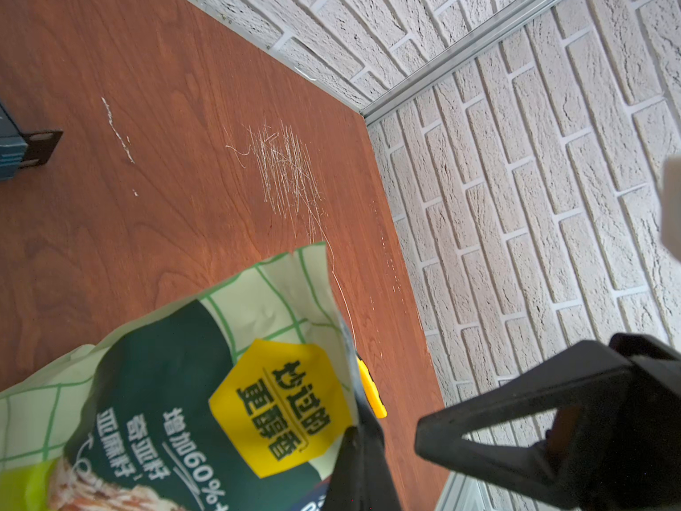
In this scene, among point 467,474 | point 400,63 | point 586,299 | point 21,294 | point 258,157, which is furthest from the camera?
point 400,63

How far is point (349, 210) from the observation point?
610mm

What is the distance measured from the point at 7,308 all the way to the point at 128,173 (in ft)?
0.444

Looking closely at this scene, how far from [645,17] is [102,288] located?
2.798 ft

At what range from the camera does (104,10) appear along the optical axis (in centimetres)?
33.0

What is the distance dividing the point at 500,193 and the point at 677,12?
1.194 ft

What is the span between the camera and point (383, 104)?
76.5 centimetres

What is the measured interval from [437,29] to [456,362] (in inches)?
26.85

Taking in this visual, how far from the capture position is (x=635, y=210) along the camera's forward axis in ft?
1.636

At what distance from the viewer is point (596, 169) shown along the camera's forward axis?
530mm

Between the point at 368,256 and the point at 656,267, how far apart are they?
0.515 metres

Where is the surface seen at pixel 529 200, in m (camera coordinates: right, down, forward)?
(0.394, -0.106, 0.597)

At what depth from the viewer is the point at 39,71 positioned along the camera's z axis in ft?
0.875

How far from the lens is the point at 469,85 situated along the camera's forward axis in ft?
2.158

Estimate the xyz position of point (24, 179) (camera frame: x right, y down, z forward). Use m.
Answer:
(-0.228, -0.051, 0.238)

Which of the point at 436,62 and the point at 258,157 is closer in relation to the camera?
the point at 258,157

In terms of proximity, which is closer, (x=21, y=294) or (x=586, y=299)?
(x=21, y=294)

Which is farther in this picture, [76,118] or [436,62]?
[436,62]

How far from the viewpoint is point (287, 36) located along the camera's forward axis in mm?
538

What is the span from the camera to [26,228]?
230 mm

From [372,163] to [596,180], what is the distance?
48.0cm

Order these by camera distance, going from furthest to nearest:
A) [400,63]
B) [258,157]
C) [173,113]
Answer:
[400,63] → [258,157] → [173,113]

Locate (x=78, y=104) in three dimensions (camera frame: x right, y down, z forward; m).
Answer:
(-0.225, -0.122, 0.281)
